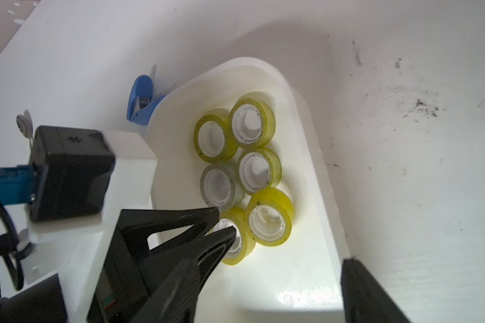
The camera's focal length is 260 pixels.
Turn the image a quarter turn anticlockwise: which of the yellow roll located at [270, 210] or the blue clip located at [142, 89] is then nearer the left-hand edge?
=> The blue clip
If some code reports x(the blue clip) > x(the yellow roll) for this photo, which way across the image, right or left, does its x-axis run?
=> Left
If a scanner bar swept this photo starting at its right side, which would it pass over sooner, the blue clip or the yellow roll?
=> The yellow roll
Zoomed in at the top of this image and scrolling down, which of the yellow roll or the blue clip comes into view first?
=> The blue clip
